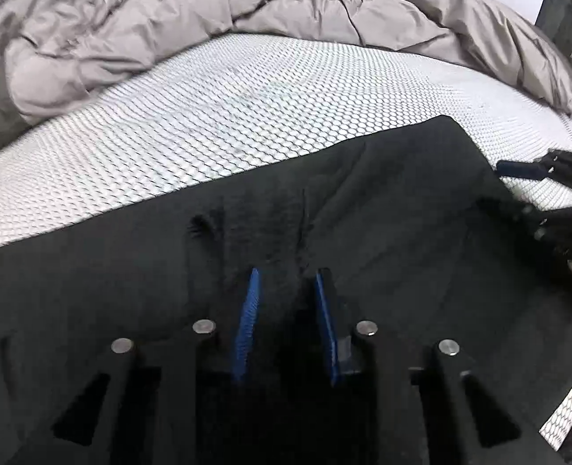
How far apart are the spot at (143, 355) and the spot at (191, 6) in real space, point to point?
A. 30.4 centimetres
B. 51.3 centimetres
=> B. 51.3 centimetres
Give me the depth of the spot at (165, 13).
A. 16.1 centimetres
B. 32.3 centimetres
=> B. 32.3 centimetres
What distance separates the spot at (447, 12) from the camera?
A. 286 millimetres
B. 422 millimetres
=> B. 422 millimetres
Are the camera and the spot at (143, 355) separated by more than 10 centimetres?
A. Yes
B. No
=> B. No
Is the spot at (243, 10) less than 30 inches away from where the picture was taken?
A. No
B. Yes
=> B. Yes
